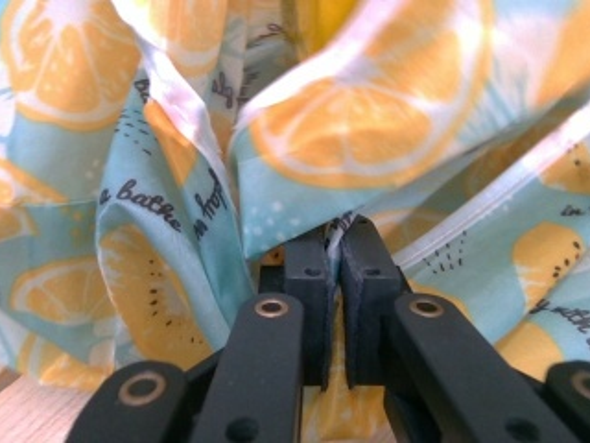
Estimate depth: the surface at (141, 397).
~5.2cm
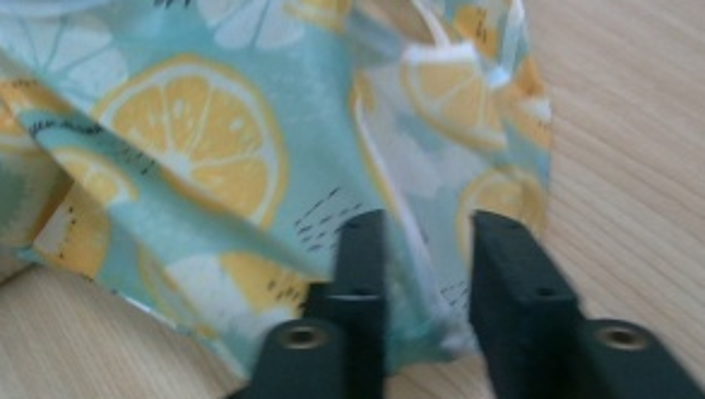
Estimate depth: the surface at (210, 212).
~11.3cm
